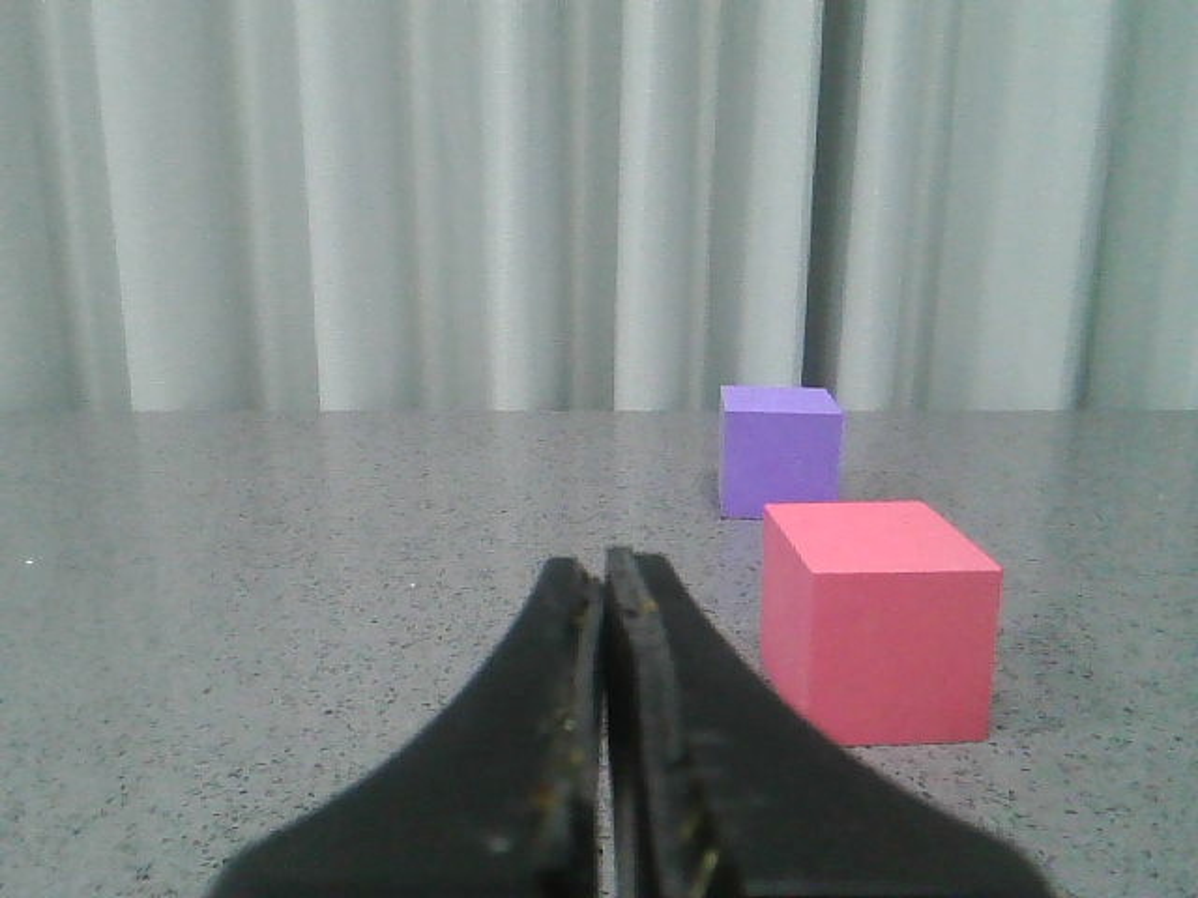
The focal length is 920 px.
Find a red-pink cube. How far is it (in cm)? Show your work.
Pixel: (880, 599)
Edges: (880, 502), (880, 743)
Span in the image = 743 - 502 = 241 px
Actual span: about 8.2 cm
Depth = focal length * actual span / span in the image = 920 * 8.2 / 241 = 31.3 cm
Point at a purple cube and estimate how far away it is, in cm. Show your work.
Pixel: (783, 431)
Edges: (724, 451), (840, 453)
Span in the image = sqrt((840 - 724)^2 + (453 - 451)^2) = 116 px
Actual span: about 6.0 cm
Depth = focal length * actual span / span in the image = 920 * 6.0 / 116 = 47.6 cm
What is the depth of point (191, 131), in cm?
68.4
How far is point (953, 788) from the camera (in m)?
0.277
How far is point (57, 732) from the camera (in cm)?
30.6
